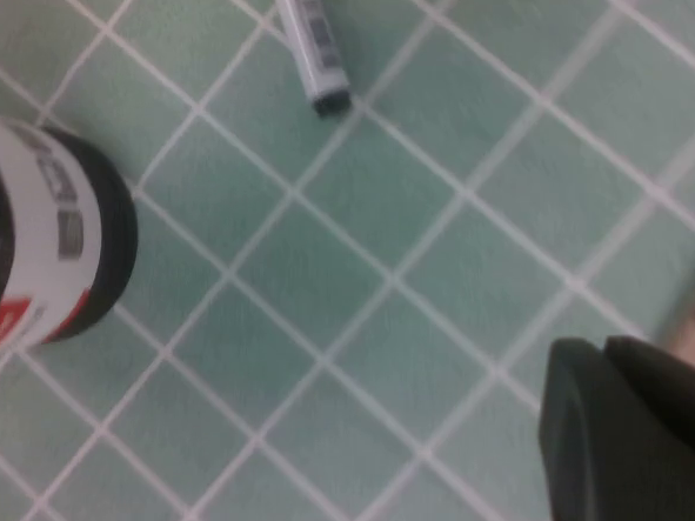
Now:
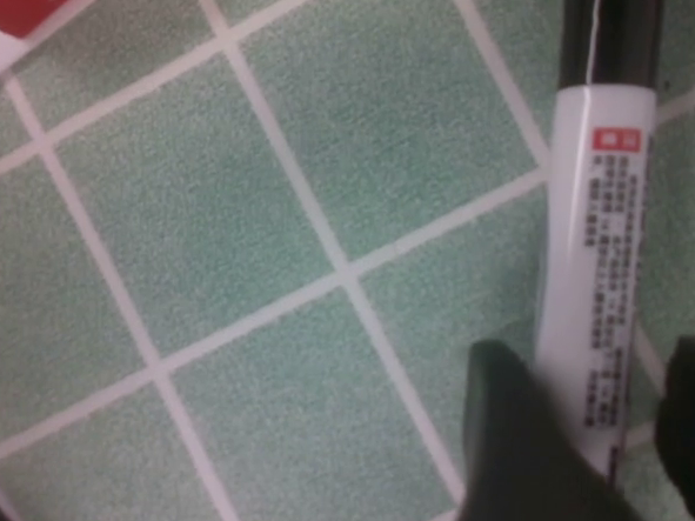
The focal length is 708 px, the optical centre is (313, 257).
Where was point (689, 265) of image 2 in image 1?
out of view
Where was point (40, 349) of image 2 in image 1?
[51, 50]
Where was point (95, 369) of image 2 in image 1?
[78, 47]
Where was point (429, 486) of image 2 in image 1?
[244, 26]
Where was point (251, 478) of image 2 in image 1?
[166, 62]
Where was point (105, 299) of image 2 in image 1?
[70, 12]
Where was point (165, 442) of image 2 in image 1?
[122, 65]
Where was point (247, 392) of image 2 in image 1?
[148, 24]
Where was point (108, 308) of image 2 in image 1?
[73, 16]
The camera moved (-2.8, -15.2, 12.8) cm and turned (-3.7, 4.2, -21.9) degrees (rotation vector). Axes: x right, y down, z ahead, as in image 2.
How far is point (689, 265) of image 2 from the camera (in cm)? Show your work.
Match in image 1: out of view, so can't triangulate
Depth by eye ≈ 12.3 cm
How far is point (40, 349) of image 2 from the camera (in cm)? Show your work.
Match in image 1: (51, 50)
Lens distortion: small
With the camera's turn undone = (51, 50) rotated by (3.7, -4.2, 21.9) degrees = (95, -104)
Disparity in y = -104 - 349 = -453 px
Pixels from centre = -104 - 257 = -361 px
Depth = (focal length × move down - pixels from centre × move ahead) / disparity = (708 × (-15.2) - (-361) × 12.8) / (-453) = (-10761.6 - (-4620.8)) / (-453) = -6140.8 / (-453) = 13.6 cm
